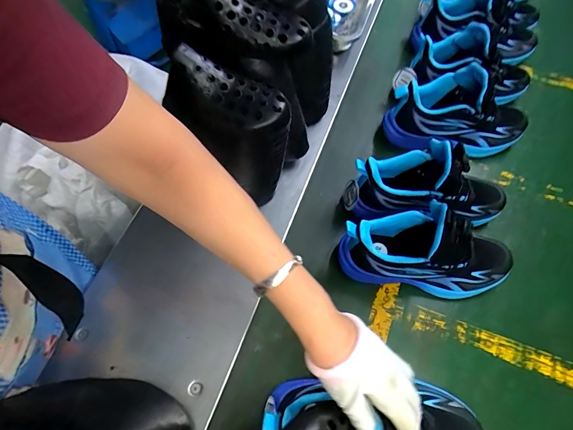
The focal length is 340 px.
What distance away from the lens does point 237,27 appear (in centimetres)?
39.6

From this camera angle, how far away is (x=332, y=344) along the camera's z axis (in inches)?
11.79

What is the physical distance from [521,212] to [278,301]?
0.51 metres

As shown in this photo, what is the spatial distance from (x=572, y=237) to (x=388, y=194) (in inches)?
13.37

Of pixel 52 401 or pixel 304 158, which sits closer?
pixel 52 401

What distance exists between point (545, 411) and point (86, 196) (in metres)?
0.82

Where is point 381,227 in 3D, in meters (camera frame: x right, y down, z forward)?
(0.135, 0.018, 0.483)

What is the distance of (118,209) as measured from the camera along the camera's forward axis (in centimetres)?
71.5

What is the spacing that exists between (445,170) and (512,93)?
360 mm

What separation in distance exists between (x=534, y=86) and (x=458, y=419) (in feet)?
2.24

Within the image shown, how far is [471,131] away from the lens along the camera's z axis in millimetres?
596

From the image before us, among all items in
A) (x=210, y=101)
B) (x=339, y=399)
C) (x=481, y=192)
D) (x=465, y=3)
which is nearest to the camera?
(x=339, y=399)

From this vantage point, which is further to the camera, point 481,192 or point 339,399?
point 481,192

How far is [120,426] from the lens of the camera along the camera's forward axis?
1.075 feet

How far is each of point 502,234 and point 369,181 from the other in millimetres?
249

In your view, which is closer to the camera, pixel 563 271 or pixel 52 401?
pixel 52 401

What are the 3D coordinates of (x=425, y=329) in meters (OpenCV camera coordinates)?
(0.203, 0.167, 0.497)

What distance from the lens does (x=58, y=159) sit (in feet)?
2.45

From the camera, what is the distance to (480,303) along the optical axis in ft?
1.69

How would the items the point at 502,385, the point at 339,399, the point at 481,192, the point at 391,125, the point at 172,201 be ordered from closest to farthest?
the point at 172,201 < the point at 339,399 < the point at 502,385 < the point at 481,192 < the point at 391,125

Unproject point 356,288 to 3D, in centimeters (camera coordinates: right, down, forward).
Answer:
(10.9, 11.4, 52.8)

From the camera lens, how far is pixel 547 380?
18.58 inches

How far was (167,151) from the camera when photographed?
26.3 centimetres
